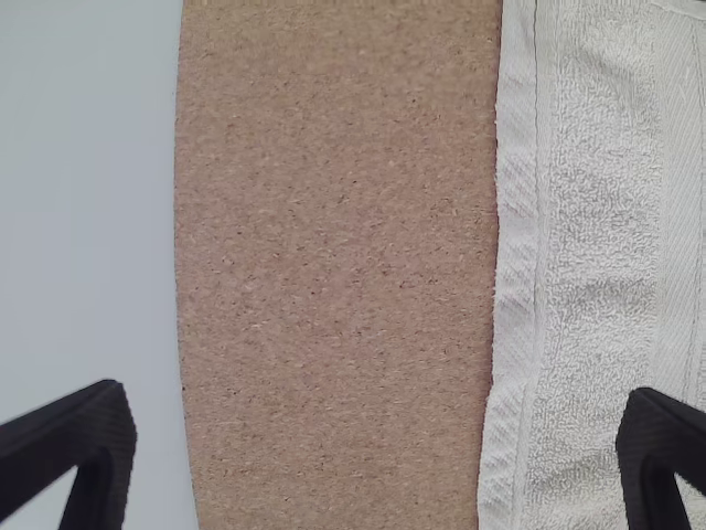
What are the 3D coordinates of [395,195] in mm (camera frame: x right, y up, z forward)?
(5, 26, 200)

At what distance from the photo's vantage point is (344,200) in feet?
0.655

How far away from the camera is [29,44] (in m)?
0.193

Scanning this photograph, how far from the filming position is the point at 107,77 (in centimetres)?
19.5

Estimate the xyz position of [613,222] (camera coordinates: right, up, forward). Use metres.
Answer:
(0.082, 0.019, 0.201)

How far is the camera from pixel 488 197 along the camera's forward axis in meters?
0.200

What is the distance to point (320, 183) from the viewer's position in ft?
0.653

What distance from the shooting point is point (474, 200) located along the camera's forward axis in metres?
0.200

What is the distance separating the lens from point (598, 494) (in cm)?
21.2

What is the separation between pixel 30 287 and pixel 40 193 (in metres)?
0.037

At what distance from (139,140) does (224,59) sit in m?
0.042

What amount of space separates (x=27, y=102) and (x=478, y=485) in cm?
23.2

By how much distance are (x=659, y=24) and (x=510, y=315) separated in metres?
0.128

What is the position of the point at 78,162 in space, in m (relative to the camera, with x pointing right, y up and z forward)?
(-0.113, 0.042, 0.199)

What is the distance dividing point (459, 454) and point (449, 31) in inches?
5.86

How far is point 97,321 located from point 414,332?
0.117 metres

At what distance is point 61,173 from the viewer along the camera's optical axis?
199 millimetres

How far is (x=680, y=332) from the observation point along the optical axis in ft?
0.673
